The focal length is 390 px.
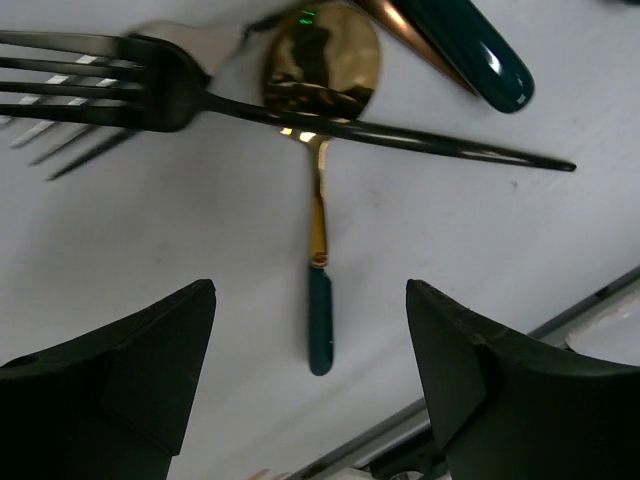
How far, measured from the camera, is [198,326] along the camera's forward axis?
0.133m

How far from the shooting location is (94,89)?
4.73 inches

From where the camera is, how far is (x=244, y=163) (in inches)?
5.75

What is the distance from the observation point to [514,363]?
2.72 inches

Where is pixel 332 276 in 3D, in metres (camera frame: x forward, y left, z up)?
(0.191, -0.005, -0.015)

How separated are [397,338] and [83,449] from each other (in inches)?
7.24

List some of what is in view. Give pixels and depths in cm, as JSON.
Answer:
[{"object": "gold spoon", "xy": [320, 70], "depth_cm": 12.5}, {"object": "black fork", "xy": [150, 95], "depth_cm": 12.2}]

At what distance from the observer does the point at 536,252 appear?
0.204 m

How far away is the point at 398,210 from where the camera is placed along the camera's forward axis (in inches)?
6.76

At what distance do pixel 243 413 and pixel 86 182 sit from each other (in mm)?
180

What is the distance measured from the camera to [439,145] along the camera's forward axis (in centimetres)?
15.1

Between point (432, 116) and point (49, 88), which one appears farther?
point (432, 116)

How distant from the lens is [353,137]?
144 mm

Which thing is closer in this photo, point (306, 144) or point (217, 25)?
point (217, 25)

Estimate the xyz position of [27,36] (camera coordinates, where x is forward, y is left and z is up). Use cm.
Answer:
(10.9, 8.3, 5.9)

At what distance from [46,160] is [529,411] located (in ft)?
0.514

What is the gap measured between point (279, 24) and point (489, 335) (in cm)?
10.5

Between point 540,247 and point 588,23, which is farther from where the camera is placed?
point 540,247
